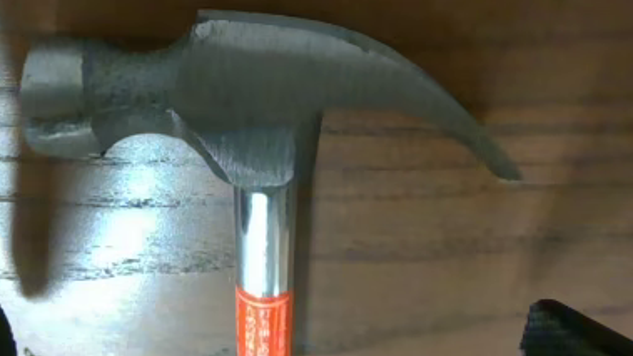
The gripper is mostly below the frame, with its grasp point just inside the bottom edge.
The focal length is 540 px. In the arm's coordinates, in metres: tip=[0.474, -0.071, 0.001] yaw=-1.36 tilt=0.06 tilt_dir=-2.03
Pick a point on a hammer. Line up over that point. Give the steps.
Hammer: pixel (234, 91)
Where the gripper would land: (256, 347)
Offset right in the picture ≈ -0.004 m
Offset up in the picture ≈ 0.048 m
Picture right, in the arm's axes = (cos(yaw), sin(yaw)) = (cos(-1.36), sin(-1.36)) = (0.209, -0.978)
Picture up, in the arm's axes = (-sin(yaw), cos(yaw)) = (0.978, 0.209)
Move = offset right × picture right + offset up × picture up = -0.004 × (0.209, -0.978) + 0.048 × (0.978, 0.209) = (0.046, 0.014) m
Goal = tip + move = (0.474, -0.071) + (0.046, 0.014) = (0.520, -0.057) m
Distance to move = √(0.046² + 0.014²) = 0.048 m
Already lined up (within 0.02 m)? 0.048 ≥ 0.02, so no
